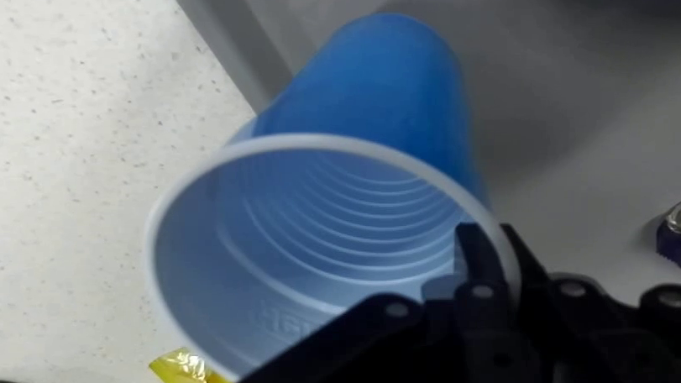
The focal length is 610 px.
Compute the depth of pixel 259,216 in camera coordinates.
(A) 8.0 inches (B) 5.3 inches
A
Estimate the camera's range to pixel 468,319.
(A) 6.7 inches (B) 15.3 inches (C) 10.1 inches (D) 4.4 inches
D
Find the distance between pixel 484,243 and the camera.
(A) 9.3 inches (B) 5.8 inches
B
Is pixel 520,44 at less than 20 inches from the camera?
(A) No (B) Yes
B
